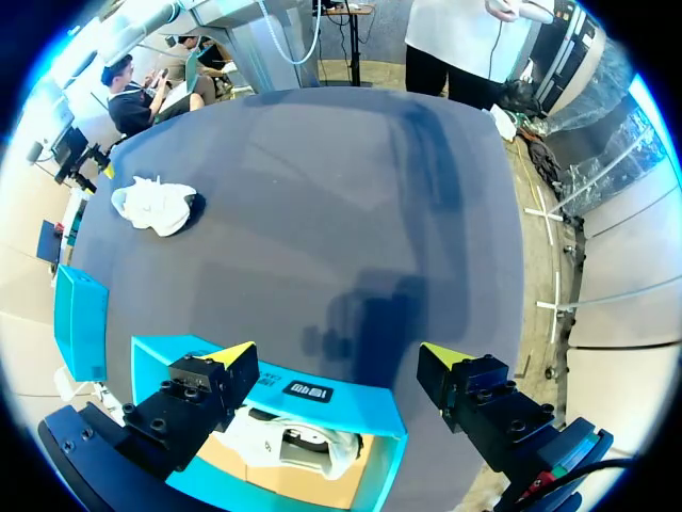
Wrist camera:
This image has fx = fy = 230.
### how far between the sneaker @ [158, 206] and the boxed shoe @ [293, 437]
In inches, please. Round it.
approx 19 inches

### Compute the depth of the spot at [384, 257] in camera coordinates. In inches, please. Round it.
The spot at [384, 257] sits about 14 inches away.

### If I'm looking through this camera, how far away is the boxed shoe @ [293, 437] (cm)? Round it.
Close to 24 centimeters.

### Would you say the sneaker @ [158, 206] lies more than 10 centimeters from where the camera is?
yes

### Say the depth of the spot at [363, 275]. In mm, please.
Estimated at 340 millimeters.

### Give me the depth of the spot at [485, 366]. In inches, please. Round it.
About 3 inches from the camera.

